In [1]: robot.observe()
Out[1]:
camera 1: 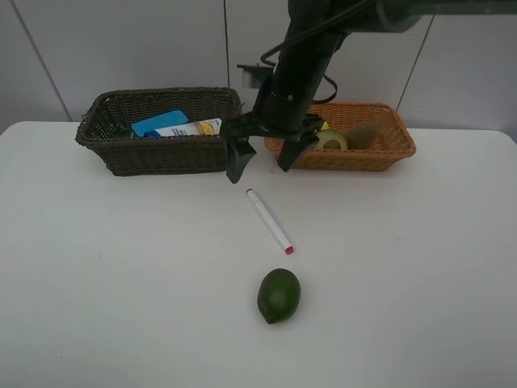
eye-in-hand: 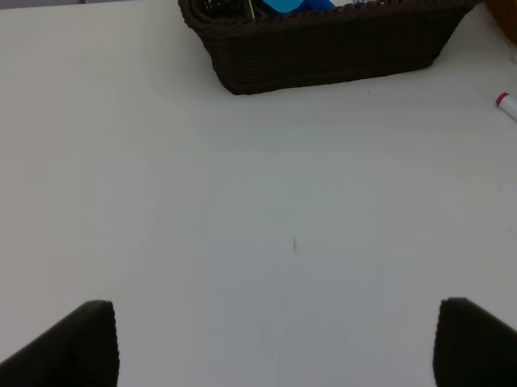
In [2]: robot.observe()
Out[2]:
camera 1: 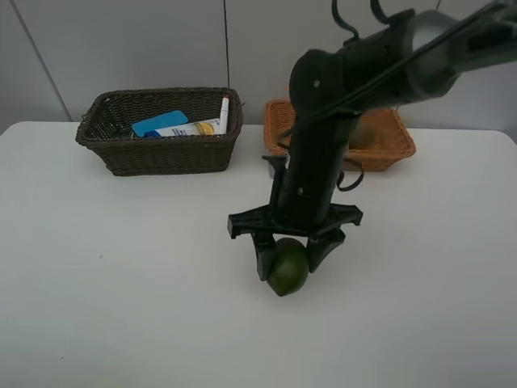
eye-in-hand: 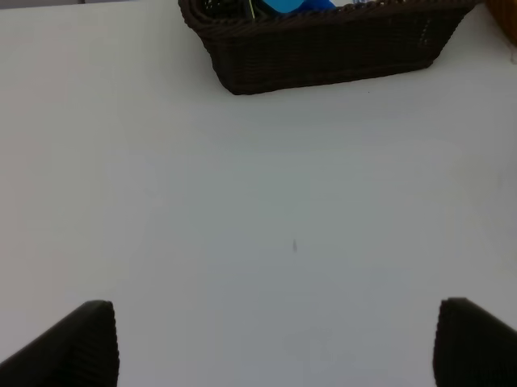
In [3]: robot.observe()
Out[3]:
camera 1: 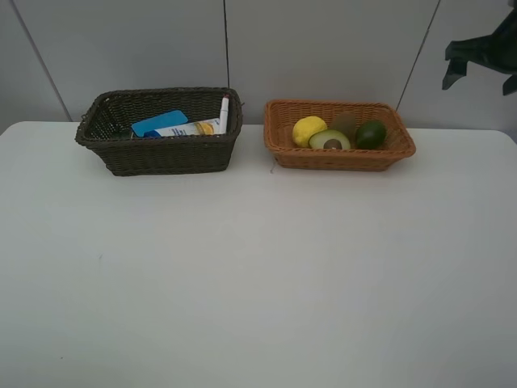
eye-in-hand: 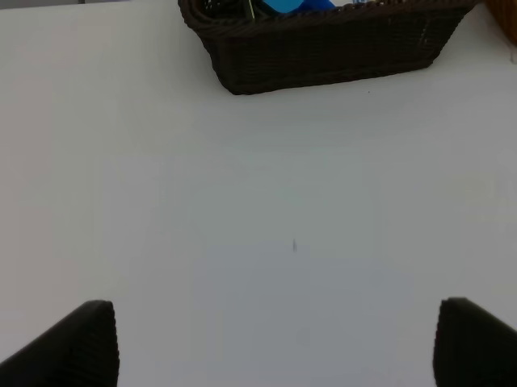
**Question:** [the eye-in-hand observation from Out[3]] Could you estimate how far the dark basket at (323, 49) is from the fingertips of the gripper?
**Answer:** 16.1 in.

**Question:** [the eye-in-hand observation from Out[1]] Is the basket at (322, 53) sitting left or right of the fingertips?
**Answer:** Right.

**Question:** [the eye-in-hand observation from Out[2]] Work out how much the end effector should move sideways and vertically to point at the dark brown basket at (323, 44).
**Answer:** Right: 2.3 in / up: 0.9 in.

